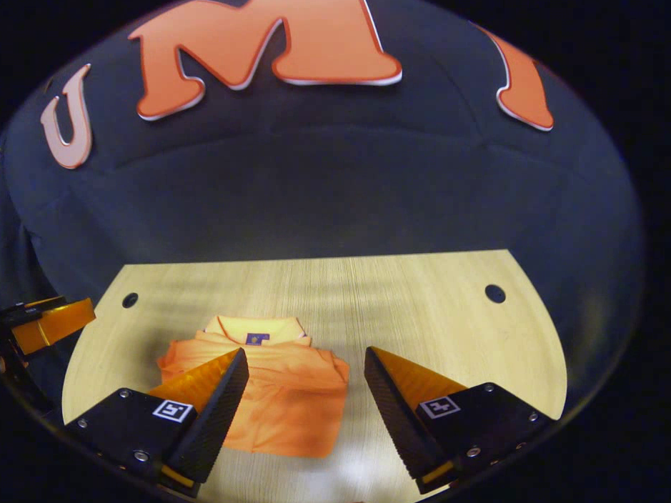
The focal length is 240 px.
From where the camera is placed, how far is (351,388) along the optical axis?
0.885 feet

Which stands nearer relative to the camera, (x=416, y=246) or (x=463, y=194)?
(x=463, y=194)

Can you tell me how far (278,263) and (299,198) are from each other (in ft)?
0.649

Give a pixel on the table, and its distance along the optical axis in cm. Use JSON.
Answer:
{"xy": [413, 297], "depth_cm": 39.4}

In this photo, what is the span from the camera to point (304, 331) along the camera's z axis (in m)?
0.355

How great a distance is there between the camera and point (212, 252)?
1.492 ft

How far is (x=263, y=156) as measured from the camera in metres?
0.283

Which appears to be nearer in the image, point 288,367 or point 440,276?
point 288,367

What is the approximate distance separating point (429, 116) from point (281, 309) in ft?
1.389

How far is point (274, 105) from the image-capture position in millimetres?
222

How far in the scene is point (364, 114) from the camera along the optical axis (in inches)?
9.45

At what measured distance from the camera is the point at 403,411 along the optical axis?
0.230ft

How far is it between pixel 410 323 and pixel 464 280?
0.169 meters

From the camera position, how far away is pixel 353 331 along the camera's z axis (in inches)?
13.72

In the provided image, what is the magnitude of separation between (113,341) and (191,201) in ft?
1.285

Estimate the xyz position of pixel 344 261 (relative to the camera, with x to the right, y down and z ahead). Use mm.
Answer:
(19, 25, 482)

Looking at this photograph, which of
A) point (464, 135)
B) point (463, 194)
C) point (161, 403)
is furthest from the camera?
point (463, 194)

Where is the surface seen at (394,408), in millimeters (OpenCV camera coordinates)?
(31, 81, 80)
